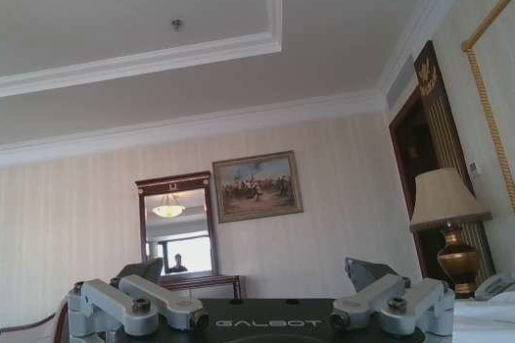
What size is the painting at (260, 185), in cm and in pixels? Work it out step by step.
Physical size ≈ 77.1 cm
Edge pixels: (217, 192), (297, 181)
Apparent size = √((297 − 217)² + (192 − 181)²) = 81 px
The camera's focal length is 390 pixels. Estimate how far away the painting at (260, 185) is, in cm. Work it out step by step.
Distance = focal length × physical size ÷ apparent size = 390 × 77.1 ÷ 81 = 371.2 cm
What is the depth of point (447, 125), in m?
2.465
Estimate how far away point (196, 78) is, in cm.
317.7
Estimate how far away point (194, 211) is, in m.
3.630
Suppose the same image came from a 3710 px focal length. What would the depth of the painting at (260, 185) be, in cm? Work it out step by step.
Distance = focal length × physical size ÷ apparent size = 3710 × 77.1 ÷ 81 = 3531.4 cm
